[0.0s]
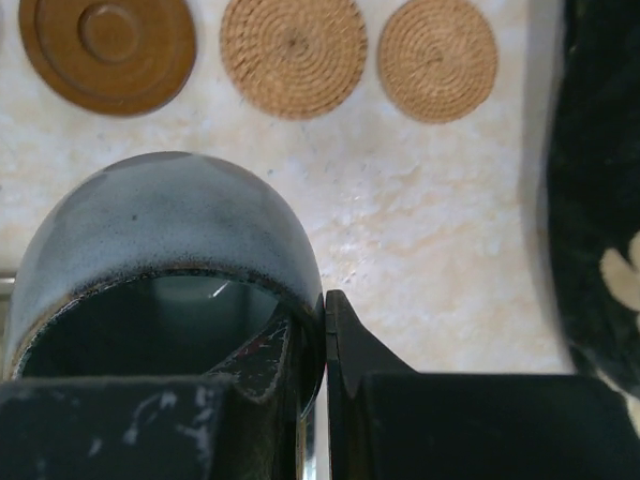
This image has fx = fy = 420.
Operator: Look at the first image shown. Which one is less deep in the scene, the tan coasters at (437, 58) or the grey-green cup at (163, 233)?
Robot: The grey-green cup.
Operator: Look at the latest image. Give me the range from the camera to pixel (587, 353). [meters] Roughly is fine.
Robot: 0.36 m.
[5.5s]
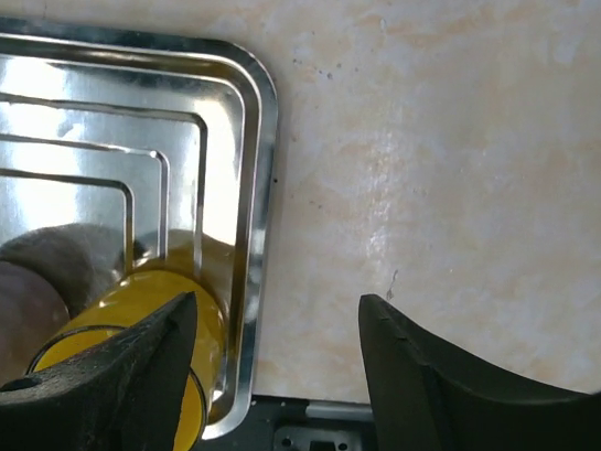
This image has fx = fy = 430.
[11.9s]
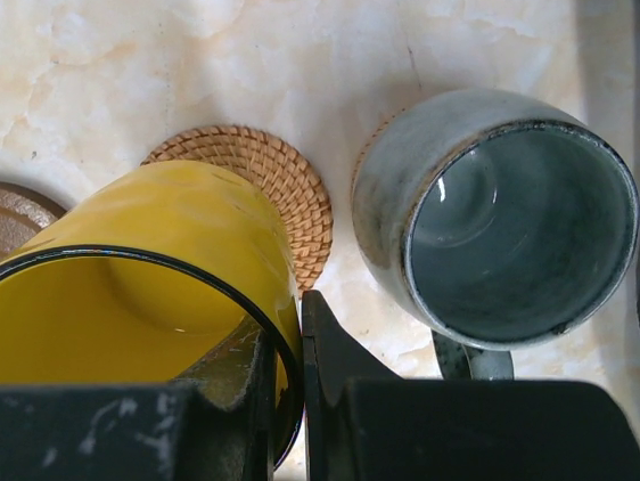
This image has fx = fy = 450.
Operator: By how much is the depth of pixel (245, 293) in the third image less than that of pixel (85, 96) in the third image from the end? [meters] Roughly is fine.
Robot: 0.19 m.
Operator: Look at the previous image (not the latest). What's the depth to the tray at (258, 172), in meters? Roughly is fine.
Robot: 0.25 m.
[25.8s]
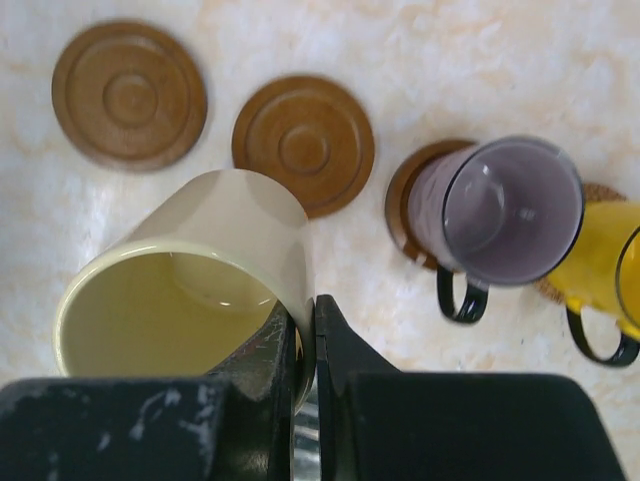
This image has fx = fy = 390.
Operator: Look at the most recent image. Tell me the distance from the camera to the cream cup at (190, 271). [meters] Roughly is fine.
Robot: 0.18 m.
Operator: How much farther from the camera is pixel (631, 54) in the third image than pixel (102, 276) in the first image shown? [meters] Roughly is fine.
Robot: 0.13 m.
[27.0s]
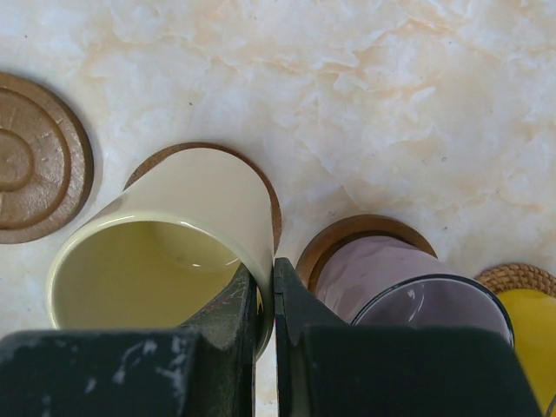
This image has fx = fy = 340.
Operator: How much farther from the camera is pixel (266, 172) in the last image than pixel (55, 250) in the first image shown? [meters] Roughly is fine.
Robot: 0.13 m.
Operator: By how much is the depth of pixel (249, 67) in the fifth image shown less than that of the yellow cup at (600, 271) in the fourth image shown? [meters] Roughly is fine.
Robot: 0.04 m.
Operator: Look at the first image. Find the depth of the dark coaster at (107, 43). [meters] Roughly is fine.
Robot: 0.28 m.
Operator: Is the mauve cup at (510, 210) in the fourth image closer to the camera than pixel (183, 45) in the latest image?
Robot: No.
